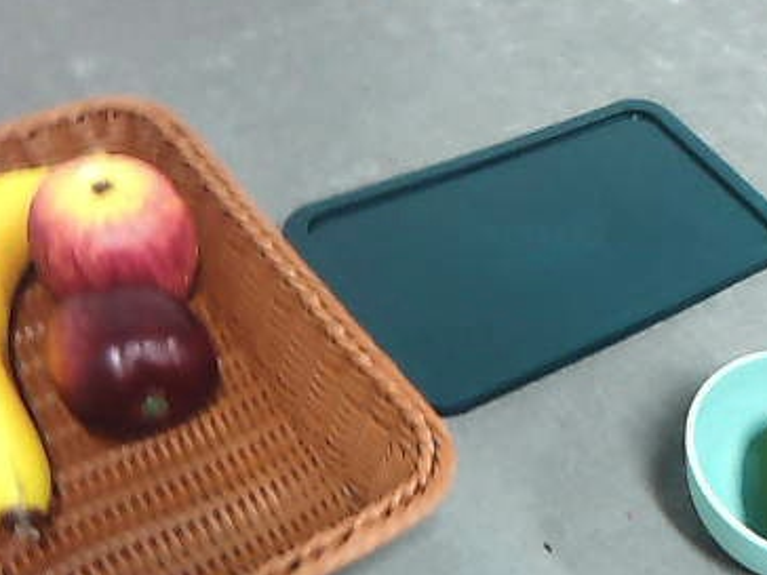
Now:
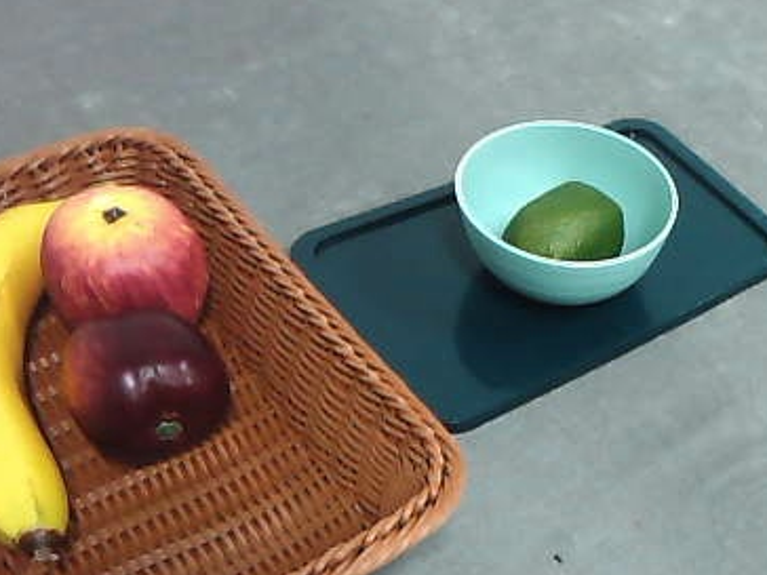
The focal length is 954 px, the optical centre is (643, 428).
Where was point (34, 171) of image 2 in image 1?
[23, 138]
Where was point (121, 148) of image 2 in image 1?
[111, 117]
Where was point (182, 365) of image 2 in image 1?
[168, 342]
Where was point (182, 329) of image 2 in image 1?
[170, 305]
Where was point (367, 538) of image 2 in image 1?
[355, 523]
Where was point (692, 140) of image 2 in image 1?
[695, 122]
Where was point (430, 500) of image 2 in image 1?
[420, 487]
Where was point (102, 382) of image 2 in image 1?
[86, 357]
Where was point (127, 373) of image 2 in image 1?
[112, 349]
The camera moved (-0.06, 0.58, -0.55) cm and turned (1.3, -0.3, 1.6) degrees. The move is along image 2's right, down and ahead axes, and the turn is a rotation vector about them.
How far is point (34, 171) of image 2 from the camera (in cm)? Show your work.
In image 1: (23, 138)
Lens distortion: small
Without the rotation = (23, 138) rotated by (-1.3, 0.3, -1.6) degrees = (27, 180)
Disparity in y = 180 − 171 = 9 px, too small to triangulate
Depth by eye ≈ 46.7 cm
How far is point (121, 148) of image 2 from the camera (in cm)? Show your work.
In image 1: (111, 117)
Lens distortion: small
Without the rotation = (111, 117) rotated by (-1.3, 0.3, -1.6) degrees = (113, 156)
Disparity in x = 113 − 121 = -8 px, too small to triangulate
Depth by eye ≈ 48.8 cm
